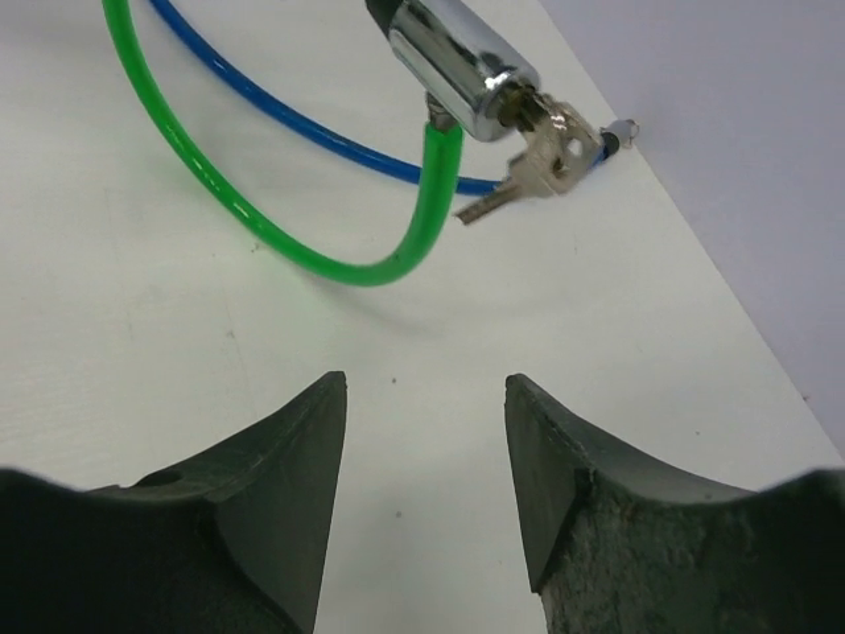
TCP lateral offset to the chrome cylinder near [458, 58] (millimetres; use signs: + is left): -8
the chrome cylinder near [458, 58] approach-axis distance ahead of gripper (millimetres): 45
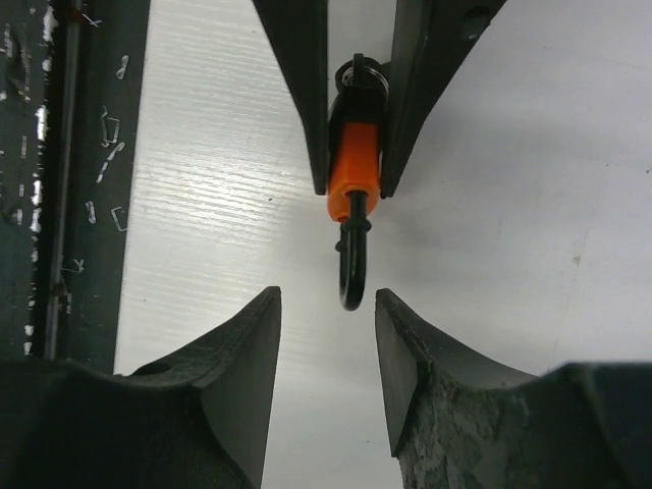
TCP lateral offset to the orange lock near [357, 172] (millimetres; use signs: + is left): -11
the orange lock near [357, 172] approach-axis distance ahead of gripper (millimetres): 34
